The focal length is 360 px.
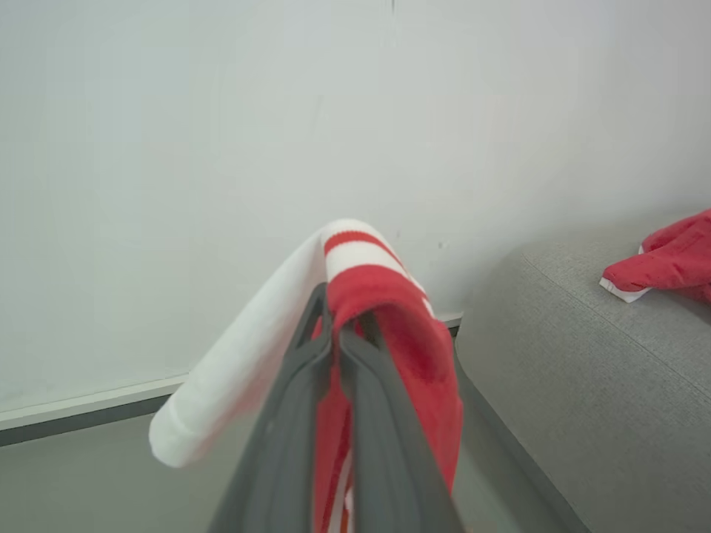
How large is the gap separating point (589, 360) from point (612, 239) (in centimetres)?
21.9

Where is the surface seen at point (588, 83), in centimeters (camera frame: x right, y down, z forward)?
(36.8, -29.0, 58.4)

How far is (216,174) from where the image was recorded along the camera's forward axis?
0.423 meters

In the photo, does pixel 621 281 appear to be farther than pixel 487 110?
No

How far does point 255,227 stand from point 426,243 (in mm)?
296

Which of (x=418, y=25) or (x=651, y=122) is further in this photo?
(x=651, y=122)

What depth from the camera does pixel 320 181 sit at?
1.591ft

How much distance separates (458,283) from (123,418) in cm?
64.0

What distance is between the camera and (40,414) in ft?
1.580

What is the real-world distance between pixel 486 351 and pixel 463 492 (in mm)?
218

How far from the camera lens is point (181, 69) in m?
0.356

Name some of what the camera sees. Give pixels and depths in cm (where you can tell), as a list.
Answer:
- white sleeve (241, 370)
- jersey (391, 326)
- seat (598, 414): 39.7 cm

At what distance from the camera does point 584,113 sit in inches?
24.26

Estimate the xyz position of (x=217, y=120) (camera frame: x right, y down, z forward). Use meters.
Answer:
(-0.153, -0.164, 0.393)

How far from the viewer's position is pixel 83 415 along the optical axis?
51.2 centimetres

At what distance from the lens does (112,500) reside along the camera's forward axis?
439mm

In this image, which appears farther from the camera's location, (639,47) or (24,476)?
(639,47)

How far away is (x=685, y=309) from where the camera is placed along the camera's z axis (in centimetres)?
40.1
